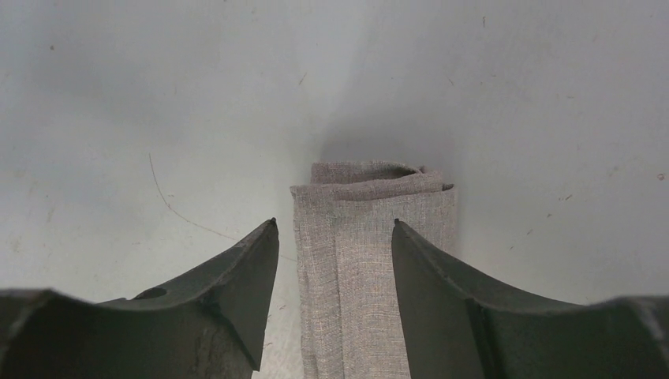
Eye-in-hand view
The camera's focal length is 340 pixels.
**Identify whether the cloth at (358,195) is left or right of the gripper in the image.**
right

**By how much should the gripper move forward to bring its tips level with the cloth (meters)? Just the number.**
0.028

